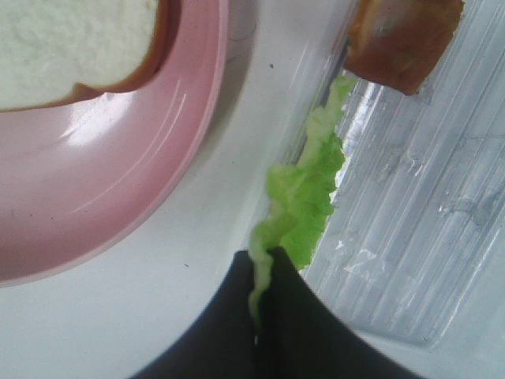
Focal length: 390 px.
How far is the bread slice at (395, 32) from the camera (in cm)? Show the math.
Real span: about 3.9 cm
Edge pixels: (354, 17), (444, 51)
Span in the image = sqrt((444 - 354)^2 + (51 - 17)^2) = 96 px
Depth = focal length * real span / span in the image = 390 * 3.9 / 96 = 15.8 cm
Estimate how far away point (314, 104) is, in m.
0.18
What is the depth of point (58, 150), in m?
0.17
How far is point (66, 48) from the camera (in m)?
0.14
